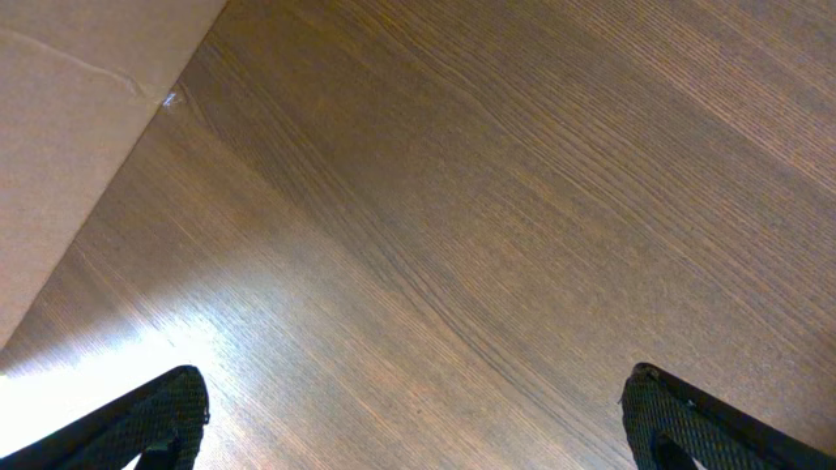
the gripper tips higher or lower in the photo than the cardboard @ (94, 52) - Lower
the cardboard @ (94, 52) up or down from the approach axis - Up
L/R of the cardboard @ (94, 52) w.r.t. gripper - Left
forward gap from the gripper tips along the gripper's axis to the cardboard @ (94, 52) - 32.2 centimeters
